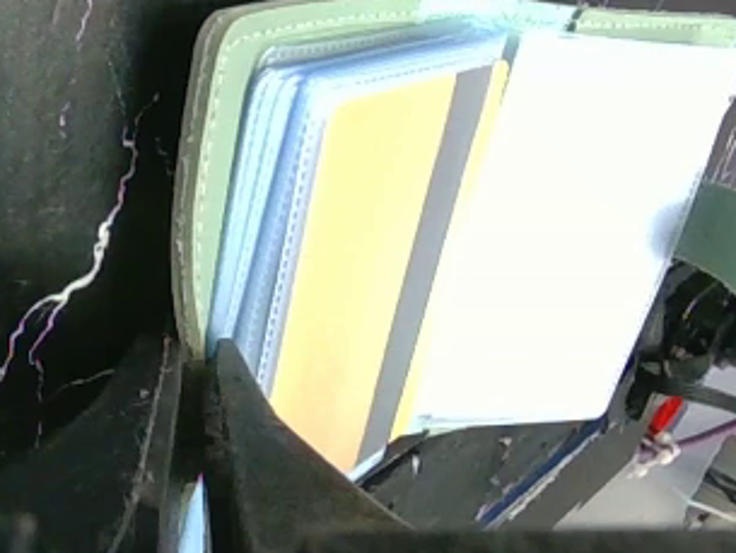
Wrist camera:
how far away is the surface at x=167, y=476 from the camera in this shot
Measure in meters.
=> 0.095 m
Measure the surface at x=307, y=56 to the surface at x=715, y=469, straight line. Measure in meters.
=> 0.781 m
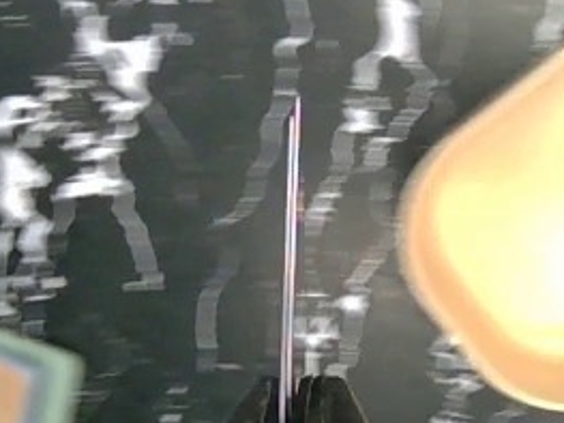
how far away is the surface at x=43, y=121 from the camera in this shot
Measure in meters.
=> 0.336 m
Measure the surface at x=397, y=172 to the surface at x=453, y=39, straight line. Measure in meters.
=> 0.050 m
